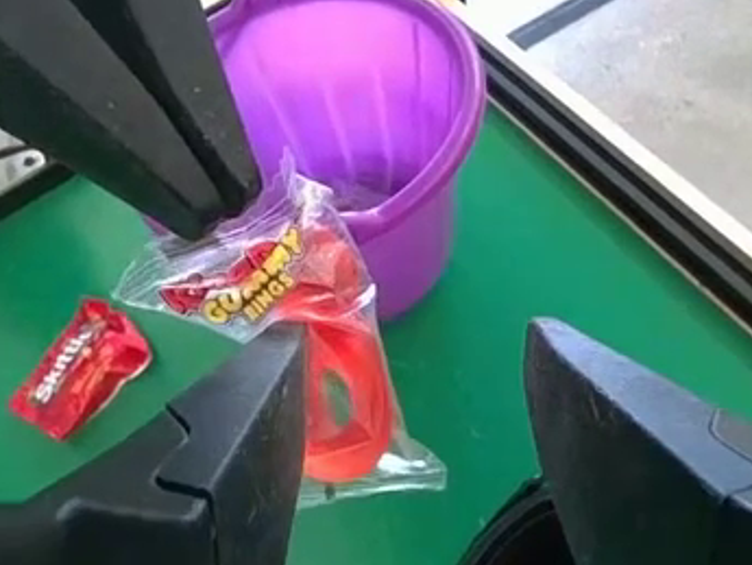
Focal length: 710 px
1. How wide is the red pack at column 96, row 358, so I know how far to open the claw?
Roughly 7.7 cm.
